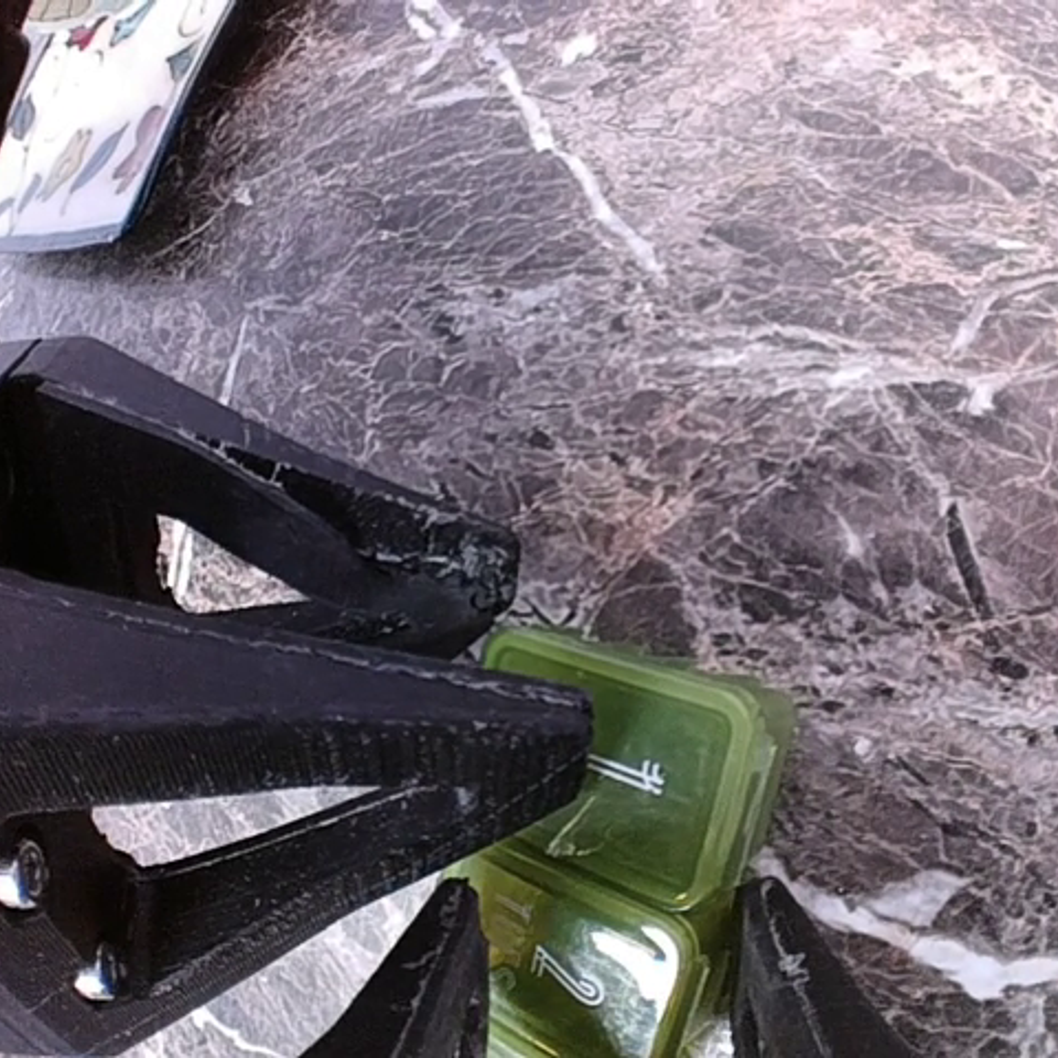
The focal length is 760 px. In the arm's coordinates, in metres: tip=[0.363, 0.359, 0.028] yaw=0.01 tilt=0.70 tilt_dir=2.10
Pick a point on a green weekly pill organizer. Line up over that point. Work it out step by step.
Green weekly pill organizer: pixel (607, 902)
Going straight down, the gripper lands at: (610, 913)
Offset right in the image ≈ 0.003 m
Offset up in the image ≈ 0.006 m
Image right, in the arm's axes = (cos(yaw), sin(yaw)) = (cos(0.01), sin(0.01)) = (1.000, 0.010)
Image up, in the arm's axes = (-sin(yaw), cos(yaw)) = (-0.010, 1.000)
Move = offset right × image right + offset up × image up = 0.003 × (1.000, 0.010) + 0.006 × (-0.010, 1.000) = (0.003, 0.006) m
Goal = tip + move = (0.363, 0.359) + (0.003, 0.006) = (0.366, 0.365) m
Length of the move = √(0.003² + 0.006²) = 0.007 m
Lined up before the move (within 0.02 m)? 0.007 < 0.02, so yes
